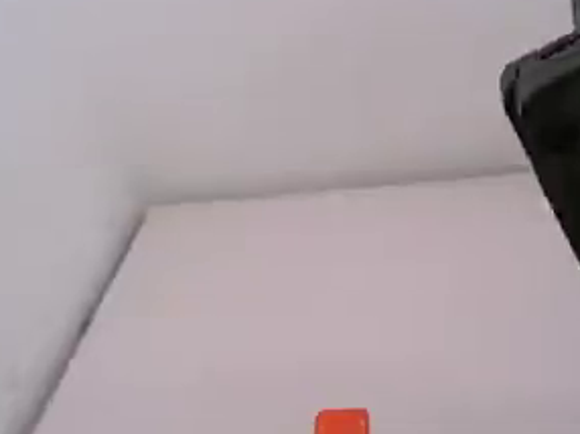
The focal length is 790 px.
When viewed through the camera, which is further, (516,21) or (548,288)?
(516,21)

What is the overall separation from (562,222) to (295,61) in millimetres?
775

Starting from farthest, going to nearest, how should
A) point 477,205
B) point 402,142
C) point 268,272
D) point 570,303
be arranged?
1. point 402,142
2. point 477,205
3. point 268,272
4. point 570,303

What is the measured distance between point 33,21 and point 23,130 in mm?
118

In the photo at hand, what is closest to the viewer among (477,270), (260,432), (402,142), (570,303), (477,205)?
(260,432)

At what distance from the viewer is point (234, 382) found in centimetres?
66.3

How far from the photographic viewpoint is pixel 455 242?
81.9 cm

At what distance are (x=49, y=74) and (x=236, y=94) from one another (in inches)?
8.81

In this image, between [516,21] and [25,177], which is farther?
[516,21]

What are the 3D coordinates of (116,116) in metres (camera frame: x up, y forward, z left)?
(0.118, 0.963, 0.203)

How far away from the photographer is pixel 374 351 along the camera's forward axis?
67.2cm

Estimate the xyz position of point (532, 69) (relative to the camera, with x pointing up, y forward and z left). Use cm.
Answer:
(3.1, 16.2, -5.1)

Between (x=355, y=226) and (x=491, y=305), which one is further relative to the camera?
(x=355, y=226)

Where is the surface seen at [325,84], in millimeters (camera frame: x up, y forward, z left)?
(155, 929, -43)

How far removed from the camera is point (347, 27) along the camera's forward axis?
0.895m

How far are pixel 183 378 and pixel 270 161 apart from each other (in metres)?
0.371

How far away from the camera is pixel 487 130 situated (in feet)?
3.077

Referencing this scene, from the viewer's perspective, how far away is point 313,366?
2.188 ft

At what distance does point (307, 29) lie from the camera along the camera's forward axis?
0.900 metres

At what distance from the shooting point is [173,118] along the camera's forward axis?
3.162 feet

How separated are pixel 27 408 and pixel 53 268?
141mm

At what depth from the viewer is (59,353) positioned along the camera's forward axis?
74.2 centimetres

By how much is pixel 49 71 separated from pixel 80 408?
0.334 metres
